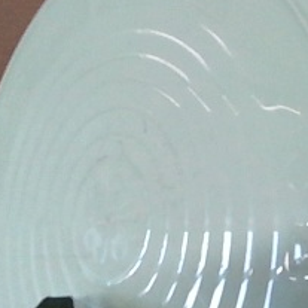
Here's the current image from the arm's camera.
What's the depth to the green plate @ (232,173), in metres? Tell me briefly.
=> It's about 0.126 m away.
What's the depth to the spot at (128,100), in metres? Tell me briefly.
=> It's about 0.150 m away.
What's the depth to the spot at (9,112), in metres? Tell me briefly.
=> It's about 0.190 m away.
What's the depth to the spot at (148,237), in metres? Tell me briefly.
=> It's about 0.144 m away.
What's the depth to the spot at (151,276), in metres? Tell me briefly.
=> It's about 0.143 m away.
What's the depth to the spot at (255,241), in metres? Tell me briefly.
=> It's about 0.121 m away.
For this image, determine the depth of the spot at (261,299). I need it in metres. Tell me briefly.
=> Close to 0.119 m.
How much distance separates the camera from the spot at (105,118), in metres? Tell me briefly.
=> Around 0.156 m.
